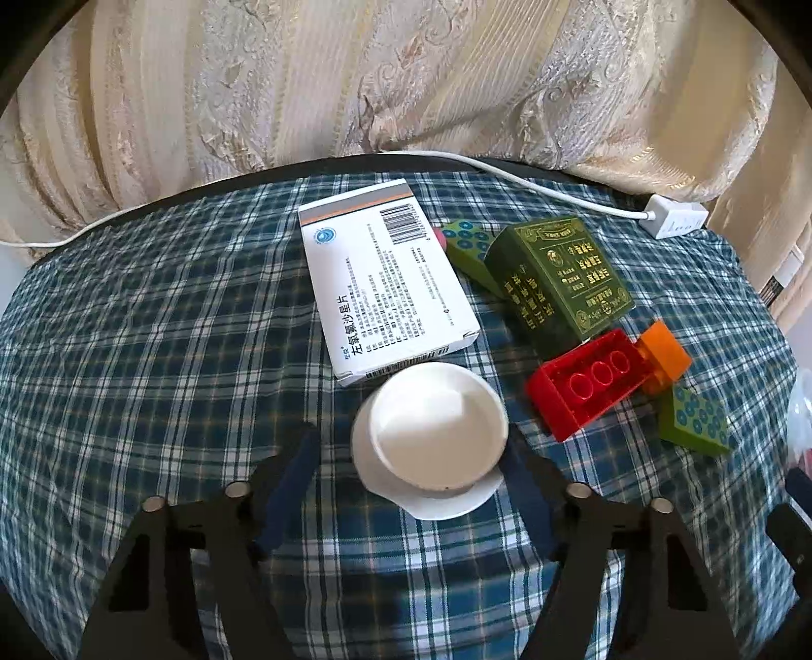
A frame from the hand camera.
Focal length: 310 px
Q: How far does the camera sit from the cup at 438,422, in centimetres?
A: 11 centimetres
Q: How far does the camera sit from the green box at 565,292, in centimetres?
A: 13 centimetres
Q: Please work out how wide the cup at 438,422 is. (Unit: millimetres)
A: 49 millimetres
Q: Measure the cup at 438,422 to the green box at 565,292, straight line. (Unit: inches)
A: 3 inches
